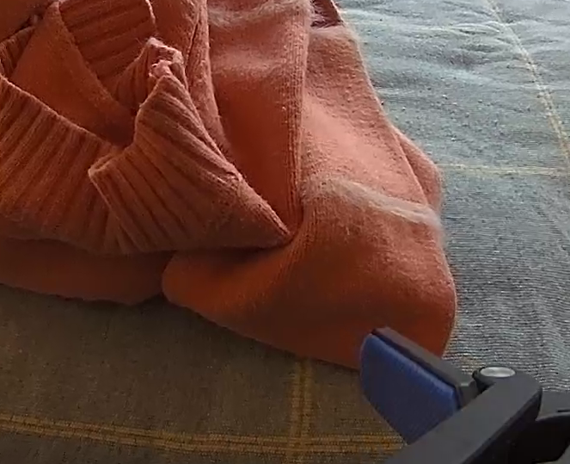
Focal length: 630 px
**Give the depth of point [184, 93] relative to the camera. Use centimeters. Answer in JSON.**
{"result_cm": 20.6}

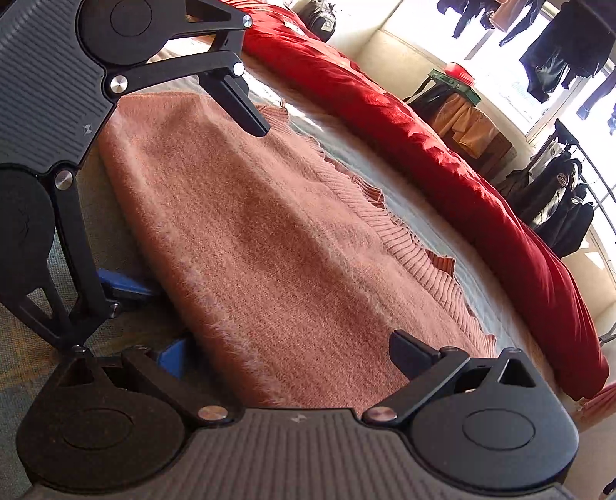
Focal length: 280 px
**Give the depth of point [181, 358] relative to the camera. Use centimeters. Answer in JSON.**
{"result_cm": 10.7}

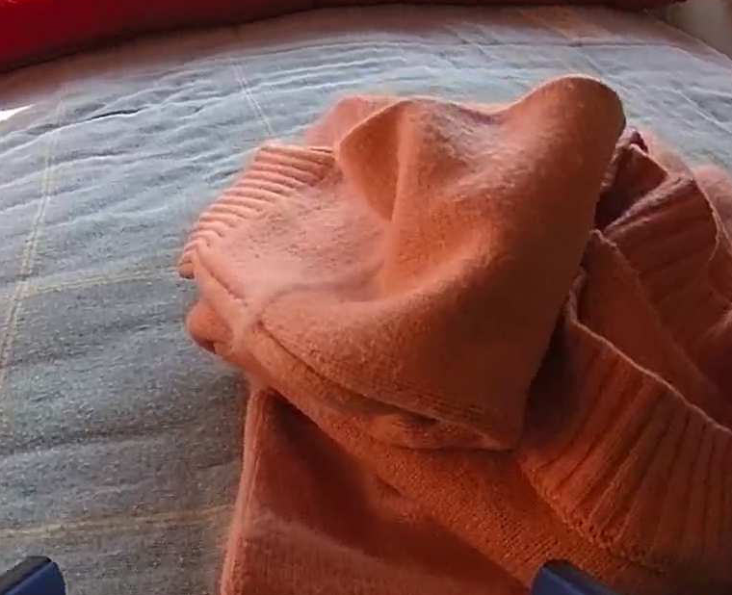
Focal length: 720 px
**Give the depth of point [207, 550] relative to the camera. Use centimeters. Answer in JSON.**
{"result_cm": 22.7}

